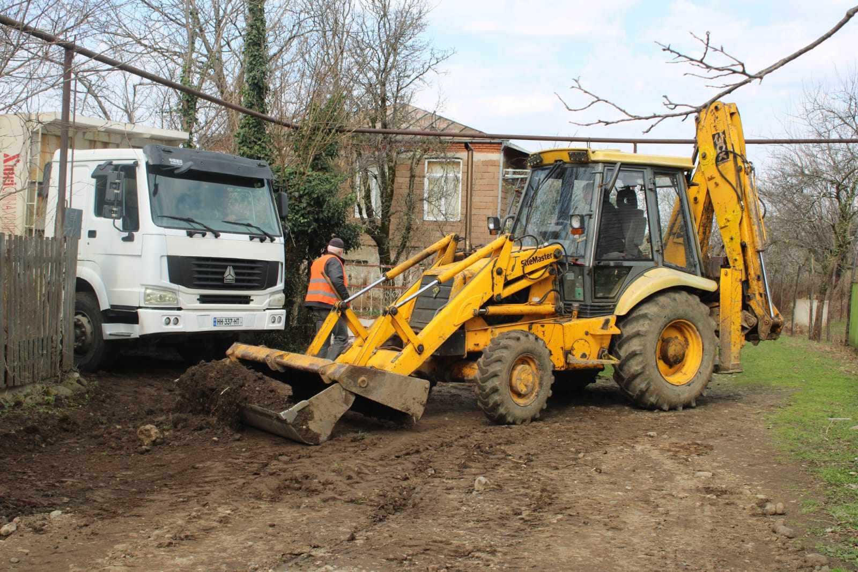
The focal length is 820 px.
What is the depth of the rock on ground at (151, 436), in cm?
700.4
